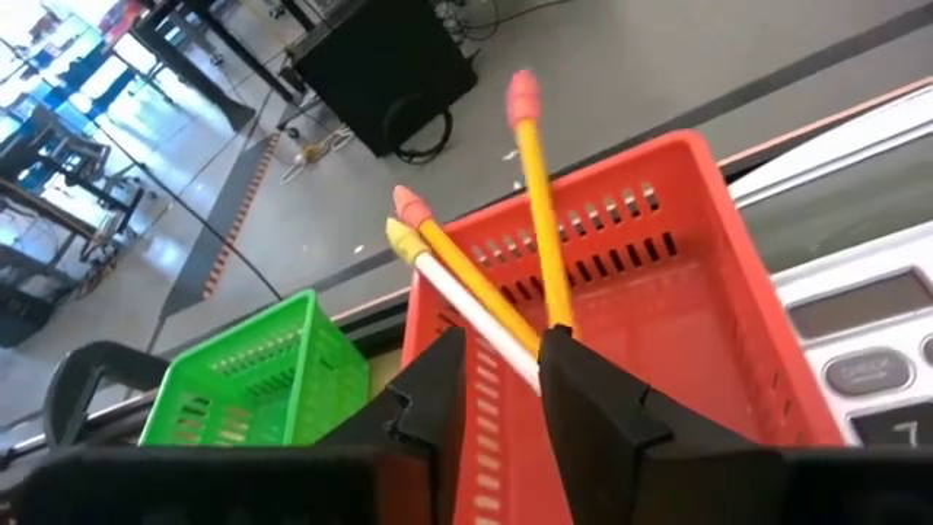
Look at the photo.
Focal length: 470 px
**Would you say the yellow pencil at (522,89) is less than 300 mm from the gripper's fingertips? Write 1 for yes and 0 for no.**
1

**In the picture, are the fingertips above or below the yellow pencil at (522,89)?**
Below.

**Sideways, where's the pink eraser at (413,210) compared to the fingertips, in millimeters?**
Left 31 mm.

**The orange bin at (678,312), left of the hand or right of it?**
Right.

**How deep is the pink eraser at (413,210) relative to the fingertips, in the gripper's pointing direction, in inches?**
3.7 in.

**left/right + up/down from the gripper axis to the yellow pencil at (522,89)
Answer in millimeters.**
Right 13 mm, then up 55 mm.

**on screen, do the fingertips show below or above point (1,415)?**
Above.

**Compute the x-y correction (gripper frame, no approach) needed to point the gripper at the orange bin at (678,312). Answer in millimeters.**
Right 71 mm, then down 24 mm.

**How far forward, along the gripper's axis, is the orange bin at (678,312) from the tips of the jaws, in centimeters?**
6.6 cm.

